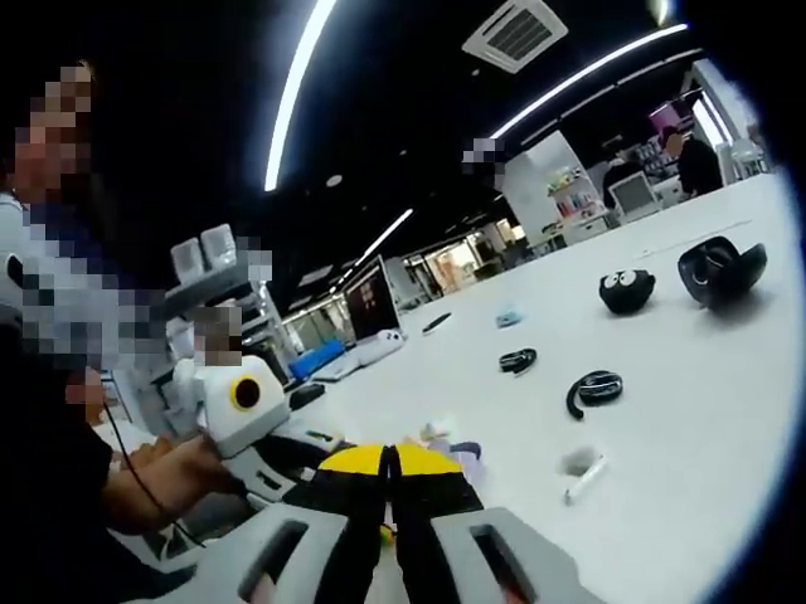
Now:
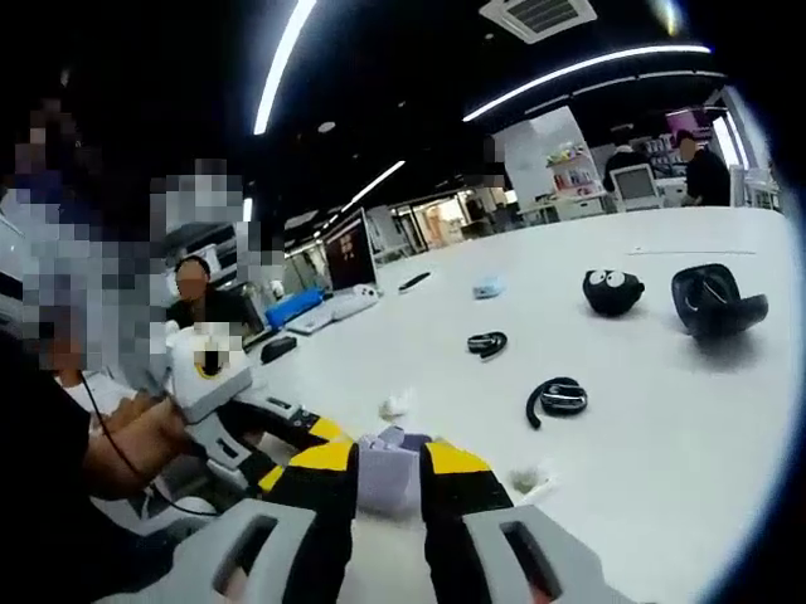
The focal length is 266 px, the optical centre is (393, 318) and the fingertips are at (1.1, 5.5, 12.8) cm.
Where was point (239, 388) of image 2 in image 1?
[276, 422]
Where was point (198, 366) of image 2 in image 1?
[233, 398]
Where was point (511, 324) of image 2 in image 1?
[538, 340]
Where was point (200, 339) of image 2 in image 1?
[236, 369]
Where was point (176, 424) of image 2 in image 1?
[209, 460]
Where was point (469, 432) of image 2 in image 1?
[513, 436]
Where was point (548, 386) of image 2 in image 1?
[584, 380]
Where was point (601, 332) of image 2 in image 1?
[623, 327]
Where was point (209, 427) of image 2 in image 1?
[247, 460]
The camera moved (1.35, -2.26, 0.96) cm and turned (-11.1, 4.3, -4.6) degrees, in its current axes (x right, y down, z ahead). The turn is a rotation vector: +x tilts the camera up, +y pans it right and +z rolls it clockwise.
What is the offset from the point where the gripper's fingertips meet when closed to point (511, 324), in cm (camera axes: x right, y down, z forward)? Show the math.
Same point in image 1: (538, 340)
Lens distortion: too large to triangulate
Depth: about 28.2 cm
Right of the camera: about 13.5 cm
Down from the camera: about 0.6 cm
Offset = (right, down, depth) - fingertips = (13.5, 0.6, 28.2) - (1.1, 5.5, 12.8) = (12.4, -4.9, 15.4) cm
Between the fingers? no
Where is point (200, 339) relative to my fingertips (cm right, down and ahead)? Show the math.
Same point in image 1: (236, 369)
Lens distortion: large, but it has little effect on this depth
With the camera's turn undone = (236, 369) rotated by (11.1, -4.3, 4.6) degrees = (209, 304)
Disparity in y = 304 - 339 = -35 px
Pixels from centre = 304 - 318 = -14 px
Depth = (focal length * move down - pixels from centre * move ahead) / disparity = (266 * (-2.26) - (-14) * 0.96) / (-35) = (-601.16 - (-13.44)) / (-35) = -587.72 / (-35) = 16.8 cm
Right of the camera: about -15.0 cm
Down from the camera: about 1.6 cm
Offset = (right, down, depth) - fingertips = (-15.0, 1.6, 16.8) - (1.1, 5.5, 12.8) = (-16.1, -3.9, 4.0) cm
Between the fingers? no
